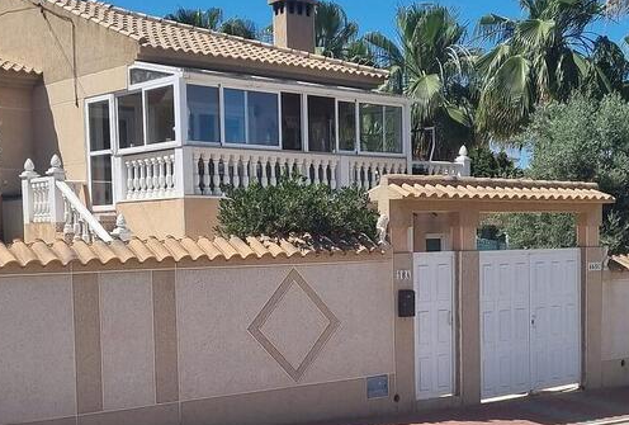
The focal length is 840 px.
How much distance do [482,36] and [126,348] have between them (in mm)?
15059

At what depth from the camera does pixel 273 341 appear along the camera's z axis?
965 centimetres

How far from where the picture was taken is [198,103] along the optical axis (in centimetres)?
1349

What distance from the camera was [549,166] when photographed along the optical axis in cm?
1498

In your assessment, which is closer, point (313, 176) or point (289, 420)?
point (289, 420)

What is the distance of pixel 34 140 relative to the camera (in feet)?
53.8

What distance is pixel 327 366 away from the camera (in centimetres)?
1014

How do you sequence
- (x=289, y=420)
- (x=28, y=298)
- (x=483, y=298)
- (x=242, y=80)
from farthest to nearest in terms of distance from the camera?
1. (x=242, y=80)
2. (x=483, y=298)
3. (x=289, y=420)
4. (x=28, y=298)

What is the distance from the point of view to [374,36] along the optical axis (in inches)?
918

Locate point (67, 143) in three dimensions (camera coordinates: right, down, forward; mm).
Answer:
(-4670, -1298, 15762)

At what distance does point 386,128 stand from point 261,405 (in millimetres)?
8431

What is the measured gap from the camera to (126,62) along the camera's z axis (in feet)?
47.7

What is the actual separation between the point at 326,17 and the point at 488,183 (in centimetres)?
1503

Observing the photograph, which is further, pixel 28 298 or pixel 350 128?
pixel 350 128

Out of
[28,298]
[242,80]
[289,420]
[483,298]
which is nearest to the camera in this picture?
[28,298]

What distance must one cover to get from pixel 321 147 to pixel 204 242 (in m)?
7.25

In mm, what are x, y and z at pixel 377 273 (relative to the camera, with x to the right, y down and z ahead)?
(789, 764, 10559)

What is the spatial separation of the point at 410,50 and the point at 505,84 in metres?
4.29

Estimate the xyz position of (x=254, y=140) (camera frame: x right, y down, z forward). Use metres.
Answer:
(-1.04, -1.25, 14.41)

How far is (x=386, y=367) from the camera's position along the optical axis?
10651 mm

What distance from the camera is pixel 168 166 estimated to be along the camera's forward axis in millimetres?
12847

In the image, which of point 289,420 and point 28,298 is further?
point 289,420

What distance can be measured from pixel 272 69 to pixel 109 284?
26.0 feet
